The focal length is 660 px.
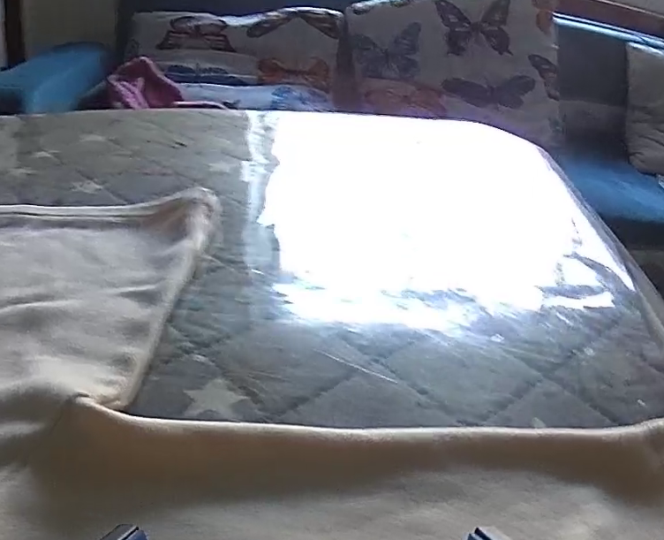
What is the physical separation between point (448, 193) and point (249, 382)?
0.25m

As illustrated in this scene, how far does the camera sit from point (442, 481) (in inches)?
8.25

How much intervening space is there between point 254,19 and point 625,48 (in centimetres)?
110.8

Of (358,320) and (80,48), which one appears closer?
(358,320)

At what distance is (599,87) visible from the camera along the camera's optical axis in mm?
1852

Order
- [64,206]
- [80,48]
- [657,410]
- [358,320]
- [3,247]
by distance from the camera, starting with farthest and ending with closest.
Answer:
[80,48], [64,206], [3,247], [358,320], [657,410]

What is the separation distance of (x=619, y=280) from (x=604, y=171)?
4.688ft

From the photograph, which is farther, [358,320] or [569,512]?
[358,320]

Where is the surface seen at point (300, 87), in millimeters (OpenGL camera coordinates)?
(-81, 500, -1739)

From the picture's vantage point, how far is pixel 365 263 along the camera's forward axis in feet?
1.14

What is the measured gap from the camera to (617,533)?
18.9 cm

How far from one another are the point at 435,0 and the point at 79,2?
1083mm

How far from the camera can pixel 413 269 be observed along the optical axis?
1.137ft

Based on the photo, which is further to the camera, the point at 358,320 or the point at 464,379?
the point at 358,320

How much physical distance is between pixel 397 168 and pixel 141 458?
0.34 m

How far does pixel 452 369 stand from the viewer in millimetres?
268

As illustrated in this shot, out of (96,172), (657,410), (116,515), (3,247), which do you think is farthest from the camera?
(96,172)

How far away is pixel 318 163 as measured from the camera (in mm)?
487

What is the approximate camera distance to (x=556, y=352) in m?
0.29

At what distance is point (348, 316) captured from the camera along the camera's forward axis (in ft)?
0.98

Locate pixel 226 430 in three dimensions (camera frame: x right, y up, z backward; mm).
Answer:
(-35, -52, -209)

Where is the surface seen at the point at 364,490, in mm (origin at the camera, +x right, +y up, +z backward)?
(11, -71, -204)

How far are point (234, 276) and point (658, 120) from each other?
1856 millimetres
